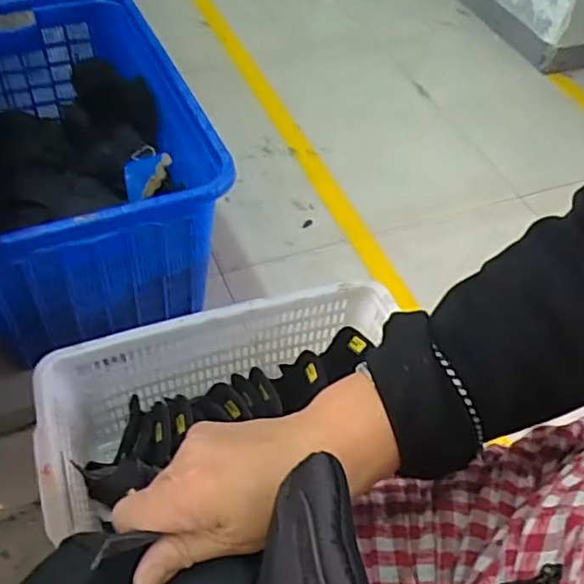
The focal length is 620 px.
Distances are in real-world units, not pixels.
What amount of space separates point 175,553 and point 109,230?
2.354 ft

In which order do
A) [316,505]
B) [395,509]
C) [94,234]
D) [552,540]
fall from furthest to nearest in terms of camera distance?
[94,234] → [395,509] → [552,540] → [316,505]

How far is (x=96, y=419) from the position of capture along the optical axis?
3.483 ft

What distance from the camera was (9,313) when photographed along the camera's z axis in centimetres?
99.8

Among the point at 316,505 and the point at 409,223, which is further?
the point at 409,223

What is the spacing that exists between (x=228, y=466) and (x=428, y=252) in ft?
3.81

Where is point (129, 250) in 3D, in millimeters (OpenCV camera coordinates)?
(-274, -69, 1041)

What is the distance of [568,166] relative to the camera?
5.711 ft

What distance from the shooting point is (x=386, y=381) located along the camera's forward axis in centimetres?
33.0

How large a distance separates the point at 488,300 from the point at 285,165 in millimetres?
1332

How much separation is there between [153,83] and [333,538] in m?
1.20

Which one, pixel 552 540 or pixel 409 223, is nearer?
pixel 552 540

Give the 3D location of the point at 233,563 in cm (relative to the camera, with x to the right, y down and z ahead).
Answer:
(-3.1, 14.2, 31.8)

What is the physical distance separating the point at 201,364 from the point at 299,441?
0.76 meters

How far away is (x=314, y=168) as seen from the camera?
5.419ft

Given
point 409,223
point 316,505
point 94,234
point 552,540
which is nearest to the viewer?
point 316,505

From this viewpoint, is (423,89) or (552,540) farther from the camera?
(423,89)

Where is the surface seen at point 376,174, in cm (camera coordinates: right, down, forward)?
(22.1, -30.9, 167.2)

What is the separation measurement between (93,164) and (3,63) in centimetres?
31.9

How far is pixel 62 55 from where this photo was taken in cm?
147.3

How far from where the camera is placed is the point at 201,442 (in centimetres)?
32.4

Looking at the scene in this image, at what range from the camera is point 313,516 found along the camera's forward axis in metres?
0.22

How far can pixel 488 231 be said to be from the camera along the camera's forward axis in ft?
4.70
